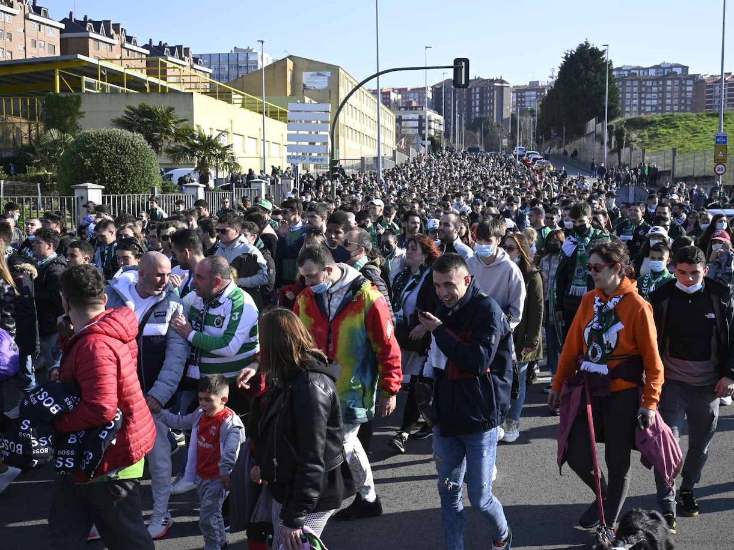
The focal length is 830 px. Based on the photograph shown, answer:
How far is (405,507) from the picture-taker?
5700 mm

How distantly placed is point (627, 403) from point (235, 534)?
261cm

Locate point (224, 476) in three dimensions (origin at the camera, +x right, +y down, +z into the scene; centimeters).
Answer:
(-82, 117, 481)

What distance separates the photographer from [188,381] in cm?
554

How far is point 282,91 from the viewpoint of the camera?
2989 inches

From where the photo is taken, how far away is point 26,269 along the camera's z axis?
8.06 metres

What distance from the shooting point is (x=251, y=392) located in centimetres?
547

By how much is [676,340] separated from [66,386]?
3792mm

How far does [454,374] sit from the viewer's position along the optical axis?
450cm

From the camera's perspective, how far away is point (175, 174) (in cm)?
3390

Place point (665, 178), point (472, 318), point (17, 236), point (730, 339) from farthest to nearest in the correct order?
point (665, 178) > point (17, 236) > point (730, 339) > point (472, 318)

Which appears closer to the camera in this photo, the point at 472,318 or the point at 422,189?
the point at 472,318

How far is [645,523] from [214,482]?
2468mm

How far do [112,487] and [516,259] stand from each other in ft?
15.8

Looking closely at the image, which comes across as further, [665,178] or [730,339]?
[665,178]

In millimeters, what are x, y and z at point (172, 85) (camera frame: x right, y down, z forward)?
(-12157, -11877, 52052)

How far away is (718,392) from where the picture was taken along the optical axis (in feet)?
17.5

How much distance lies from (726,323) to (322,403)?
301cm

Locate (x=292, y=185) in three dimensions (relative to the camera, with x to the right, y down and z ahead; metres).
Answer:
(-2.58, -3.12, 28.76)

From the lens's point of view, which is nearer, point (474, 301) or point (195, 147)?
point (474, 301)

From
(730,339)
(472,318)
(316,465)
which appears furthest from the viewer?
(730,339)

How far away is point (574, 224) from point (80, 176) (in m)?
18.4

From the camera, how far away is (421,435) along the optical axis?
7.36 meters
